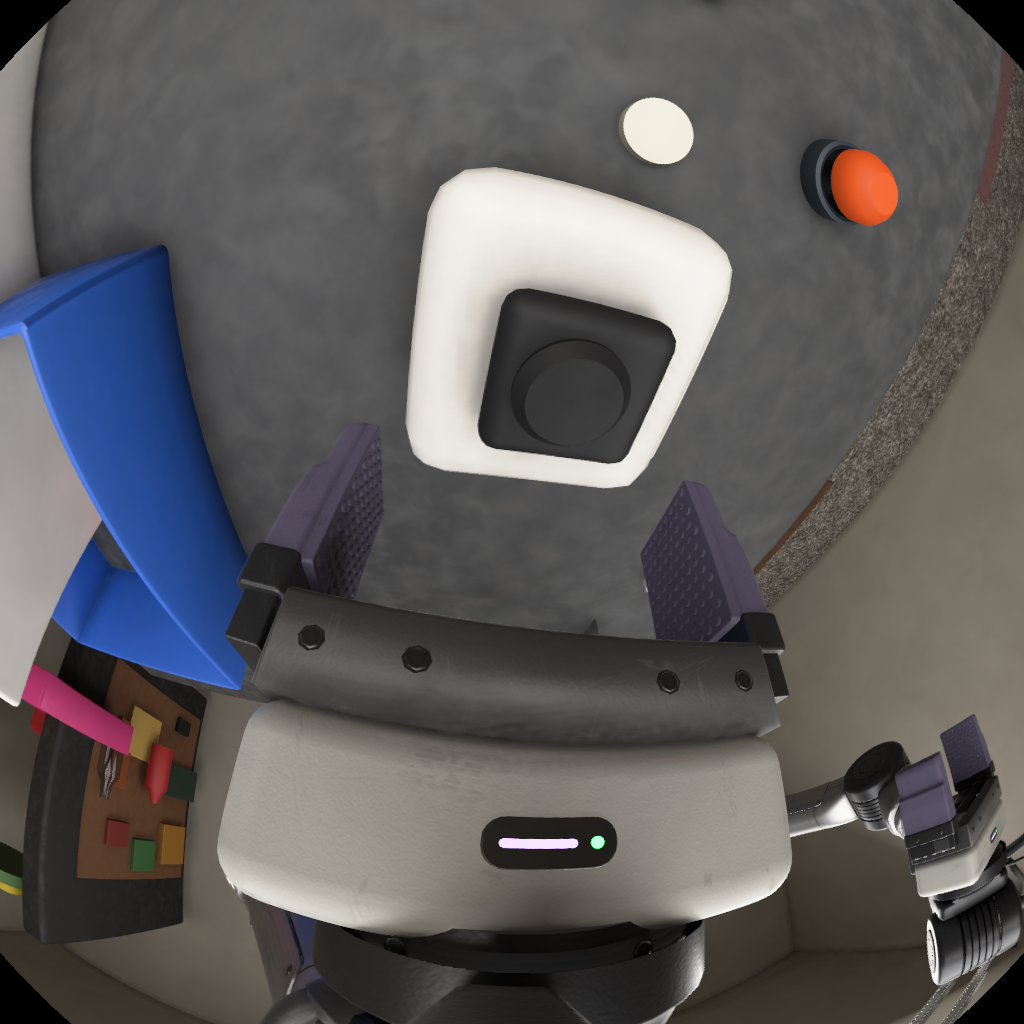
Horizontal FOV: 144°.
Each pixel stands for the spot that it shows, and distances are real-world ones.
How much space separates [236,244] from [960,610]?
2.63m

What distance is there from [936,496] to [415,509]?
2.43 meters

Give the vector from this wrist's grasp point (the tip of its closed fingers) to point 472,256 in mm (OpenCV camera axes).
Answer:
(-24, -116, 36)

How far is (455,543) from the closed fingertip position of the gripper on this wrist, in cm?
39.5

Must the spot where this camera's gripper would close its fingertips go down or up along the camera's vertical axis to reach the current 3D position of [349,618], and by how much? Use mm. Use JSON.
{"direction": "down", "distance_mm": 23}

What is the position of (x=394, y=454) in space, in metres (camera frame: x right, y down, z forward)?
(-0.122, -0.060, 0.407)

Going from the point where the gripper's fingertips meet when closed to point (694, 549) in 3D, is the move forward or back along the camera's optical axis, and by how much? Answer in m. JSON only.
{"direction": "back", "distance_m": 0.023}

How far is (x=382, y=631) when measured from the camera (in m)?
0.06

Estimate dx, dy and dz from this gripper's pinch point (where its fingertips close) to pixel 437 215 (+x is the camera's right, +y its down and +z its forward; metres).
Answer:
(-0.041, -0.139, 0.028)

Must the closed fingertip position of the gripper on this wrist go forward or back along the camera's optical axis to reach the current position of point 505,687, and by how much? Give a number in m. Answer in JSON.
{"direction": "back", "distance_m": 0.072}

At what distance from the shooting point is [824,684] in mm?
1854

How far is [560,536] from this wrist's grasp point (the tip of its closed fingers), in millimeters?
396

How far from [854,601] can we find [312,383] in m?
2.71

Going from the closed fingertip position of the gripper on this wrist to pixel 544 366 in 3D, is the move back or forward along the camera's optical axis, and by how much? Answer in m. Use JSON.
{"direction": "forward", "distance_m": 0.041}

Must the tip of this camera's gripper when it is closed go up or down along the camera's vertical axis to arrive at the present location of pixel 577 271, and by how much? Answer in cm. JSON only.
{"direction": "up", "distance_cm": 11.3}

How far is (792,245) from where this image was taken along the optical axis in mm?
254

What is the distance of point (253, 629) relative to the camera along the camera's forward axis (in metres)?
0.06

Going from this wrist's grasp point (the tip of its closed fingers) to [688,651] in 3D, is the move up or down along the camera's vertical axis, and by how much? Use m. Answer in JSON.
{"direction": "down", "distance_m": 0.031}

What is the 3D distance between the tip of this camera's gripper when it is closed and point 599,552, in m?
0.44

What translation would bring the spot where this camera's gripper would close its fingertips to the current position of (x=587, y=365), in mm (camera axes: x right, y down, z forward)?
(29, -60, 41)
